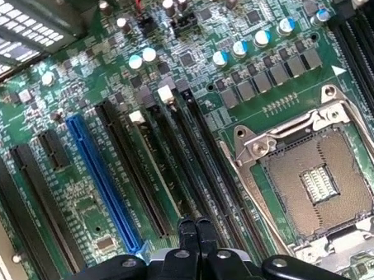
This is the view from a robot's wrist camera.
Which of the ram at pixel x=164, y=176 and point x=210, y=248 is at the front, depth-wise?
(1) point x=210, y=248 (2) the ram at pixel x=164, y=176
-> 1
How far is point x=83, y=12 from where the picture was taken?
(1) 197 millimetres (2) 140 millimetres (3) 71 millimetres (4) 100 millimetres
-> 1
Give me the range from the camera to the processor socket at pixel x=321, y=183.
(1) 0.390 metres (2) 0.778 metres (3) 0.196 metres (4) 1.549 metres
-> 3
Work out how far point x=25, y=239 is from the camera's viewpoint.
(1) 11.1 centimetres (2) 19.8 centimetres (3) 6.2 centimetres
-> 2
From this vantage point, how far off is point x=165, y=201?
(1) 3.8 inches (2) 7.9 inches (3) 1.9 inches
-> 2
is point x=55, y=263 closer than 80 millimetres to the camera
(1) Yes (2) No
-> 2
